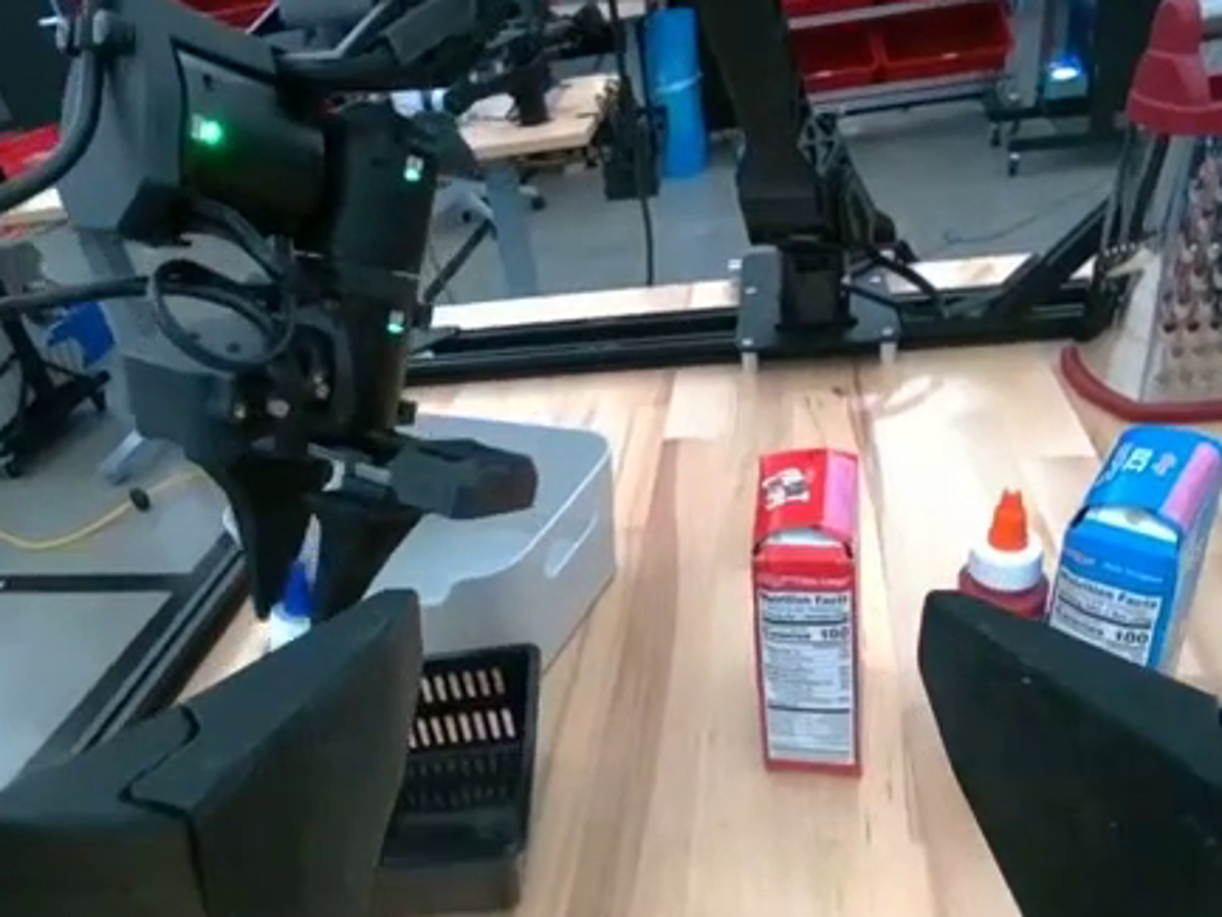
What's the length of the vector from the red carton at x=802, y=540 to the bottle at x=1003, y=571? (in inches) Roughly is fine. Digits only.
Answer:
3
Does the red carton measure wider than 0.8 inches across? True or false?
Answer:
True
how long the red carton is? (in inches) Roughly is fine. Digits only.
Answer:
5
